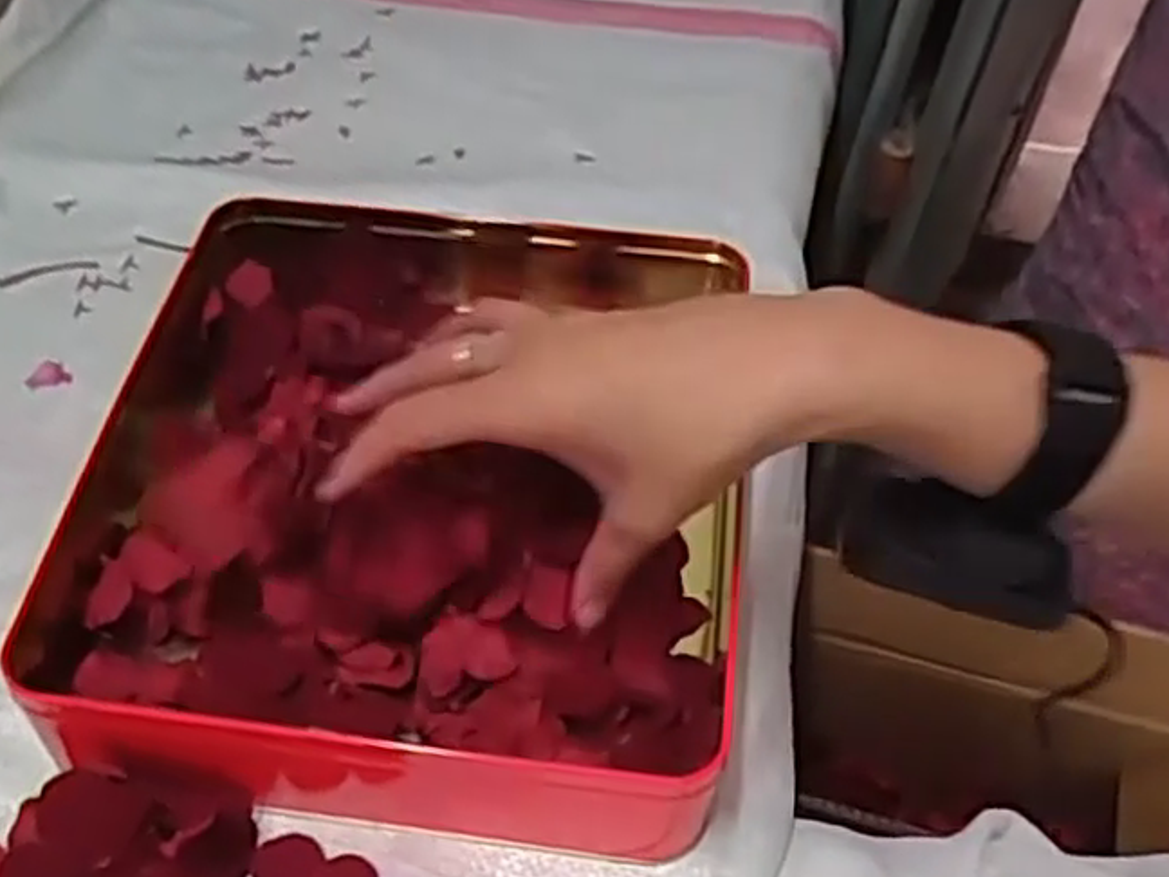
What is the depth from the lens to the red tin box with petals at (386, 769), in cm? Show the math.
Opposite edges: (0, 649), (737, 649)
Physical size across the line of sight ≈ 29.1 cm
Size in pixels = 737 − 0 = 737 px
Focal length ≈ 1180 px
Depth = focal length × physical size / size in pixels = 1180 × 29.1 / 737 = 46.6 cm
